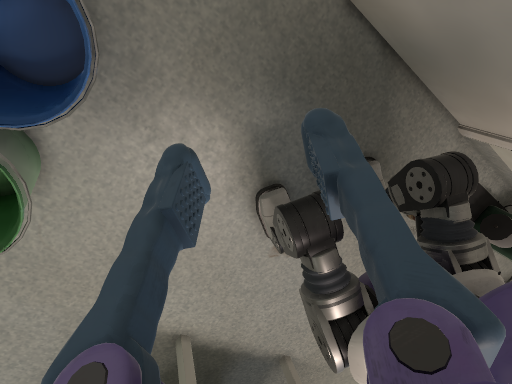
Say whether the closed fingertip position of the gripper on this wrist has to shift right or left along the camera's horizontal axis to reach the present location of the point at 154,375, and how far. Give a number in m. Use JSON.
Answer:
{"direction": "left", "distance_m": 0.023}

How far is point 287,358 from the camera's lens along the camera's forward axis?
4.504 feet

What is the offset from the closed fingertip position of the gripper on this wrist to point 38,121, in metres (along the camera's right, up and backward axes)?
(-0.360, 0.102, -0.372)

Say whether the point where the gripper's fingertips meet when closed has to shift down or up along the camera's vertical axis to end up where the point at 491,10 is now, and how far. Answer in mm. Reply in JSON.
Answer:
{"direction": "up", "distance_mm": 303}

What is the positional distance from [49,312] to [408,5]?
49.54 inches

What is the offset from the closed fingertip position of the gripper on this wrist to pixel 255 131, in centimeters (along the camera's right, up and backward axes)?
(0.0, 15.9, -74.4)

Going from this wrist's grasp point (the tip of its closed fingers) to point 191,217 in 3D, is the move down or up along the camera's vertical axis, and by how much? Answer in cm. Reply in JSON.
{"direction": "down", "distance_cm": 2.5}

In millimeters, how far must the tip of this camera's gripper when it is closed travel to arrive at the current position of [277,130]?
784

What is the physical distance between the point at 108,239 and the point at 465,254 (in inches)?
36.33

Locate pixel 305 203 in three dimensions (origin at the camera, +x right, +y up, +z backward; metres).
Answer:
(0.106, -0.025, -0.653)

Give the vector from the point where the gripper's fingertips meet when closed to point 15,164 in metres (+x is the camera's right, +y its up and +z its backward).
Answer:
(-0.456, 0.037, -0.445)

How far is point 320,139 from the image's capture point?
111mm

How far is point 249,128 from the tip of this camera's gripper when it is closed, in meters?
0.753

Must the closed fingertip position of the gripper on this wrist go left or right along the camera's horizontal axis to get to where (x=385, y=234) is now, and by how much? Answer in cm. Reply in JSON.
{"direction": "right", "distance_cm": 3.3}

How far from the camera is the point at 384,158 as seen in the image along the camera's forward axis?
42.04 inches

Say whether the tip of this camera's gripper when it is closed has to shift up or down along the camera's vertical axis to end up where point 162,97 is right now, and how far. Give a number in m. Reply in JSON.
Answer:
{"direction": "up", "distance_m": 0.222}

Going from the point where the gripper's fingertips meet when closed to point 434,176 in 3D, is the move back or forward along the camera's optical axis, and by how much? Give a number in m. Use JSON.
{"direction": "forward", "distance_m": 0.561}

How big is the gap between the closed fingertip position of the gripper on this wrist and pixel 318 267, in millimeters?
550

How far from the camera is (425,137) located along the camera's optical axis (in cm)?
108.4

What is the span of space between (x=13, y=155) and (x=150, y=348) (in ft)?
2.235
